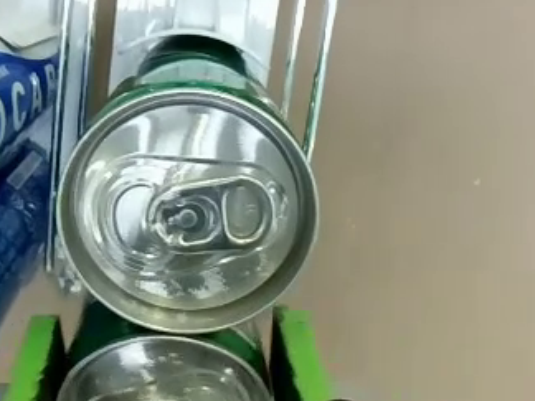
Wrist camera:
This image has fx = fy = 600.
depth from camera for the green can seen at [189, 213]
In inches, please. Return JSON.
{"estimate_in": 4.5}

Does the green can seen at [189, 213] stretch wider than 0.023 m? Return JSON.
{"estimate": true}

